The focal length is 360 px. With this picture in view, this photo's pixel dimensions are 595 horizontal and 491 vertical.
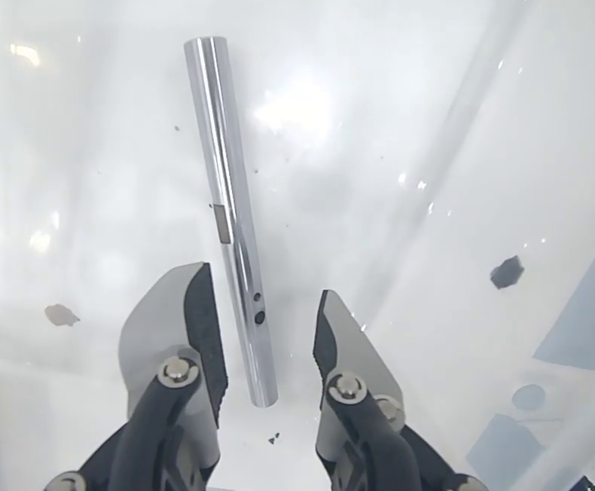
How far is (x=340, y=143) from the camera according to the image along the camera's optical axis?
0.485 feet

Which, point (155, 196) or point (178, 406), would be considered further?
point (155, 196)

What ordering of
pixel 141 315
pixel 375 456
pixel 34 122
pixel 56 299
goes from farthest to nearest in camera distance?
pixel 56 299
pixel 34 122
pixel 141 315
pixel 375 456

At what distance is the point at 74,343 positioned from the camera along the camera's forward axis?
15.3 cm

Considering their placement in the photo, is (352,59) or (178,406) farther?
(352,59)

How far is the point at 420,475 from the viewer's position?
0.074 metres

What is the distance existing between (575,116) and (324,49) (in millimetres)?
103

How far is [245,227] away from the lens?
144mm

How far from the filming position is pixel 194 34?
0.127m

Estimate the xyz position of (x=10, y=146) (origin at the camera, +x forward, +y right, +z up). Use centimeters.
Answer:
(12.5, -10.6, 3.8)

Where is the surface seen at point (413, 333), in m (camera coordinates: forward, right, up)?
(0.181, 0.057, -0.043)

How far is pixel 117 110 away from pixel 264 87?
0.054 m

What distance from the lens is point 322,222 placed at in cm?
15.7

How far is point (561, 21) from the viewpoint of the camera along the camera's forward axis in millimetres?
146

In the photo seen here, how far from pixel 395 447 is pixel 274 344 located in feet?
0.341

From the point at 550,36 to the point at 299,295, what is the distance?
13.6 cm

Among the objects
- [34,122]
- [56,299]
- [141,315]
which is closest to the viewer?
[141,315]

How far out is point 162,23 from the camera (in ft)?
0.406

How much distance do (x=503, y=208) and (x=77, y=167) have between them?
0.568ft

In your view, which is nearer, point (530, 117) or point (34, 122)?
point (34, 122)

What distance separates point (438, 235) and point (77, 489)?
0.518 ft

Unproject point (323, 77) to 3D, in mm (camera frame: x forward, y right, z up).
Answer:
(139, 9, 60)

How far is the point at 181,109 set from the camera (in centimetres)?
13.2
